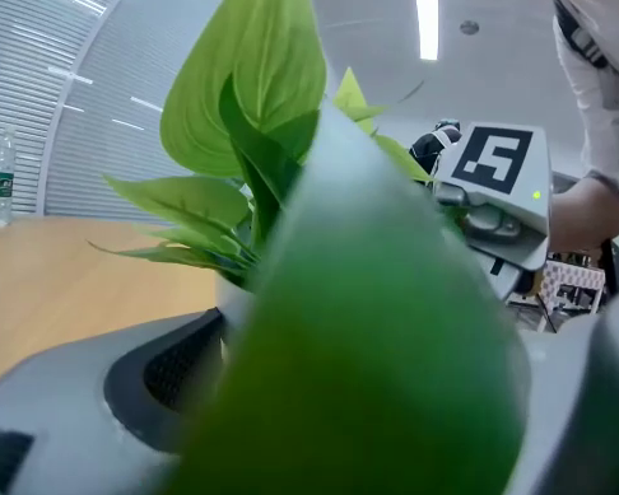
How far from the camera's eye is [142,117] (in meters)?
0.55

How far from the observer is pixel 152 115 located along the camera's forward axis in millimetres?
583

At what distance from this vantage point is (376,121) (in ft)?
9.23

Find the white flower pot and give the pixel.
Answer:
(232, 302)

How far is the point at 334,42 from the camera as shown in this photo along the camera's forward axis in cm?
178.2

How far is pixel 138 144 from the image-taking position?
1.911 ft

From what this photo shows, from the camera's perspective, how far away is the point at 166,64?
1.698 feet

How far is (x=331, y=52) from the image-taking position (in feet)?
6.03

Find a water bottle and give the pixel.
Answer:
[3,182]
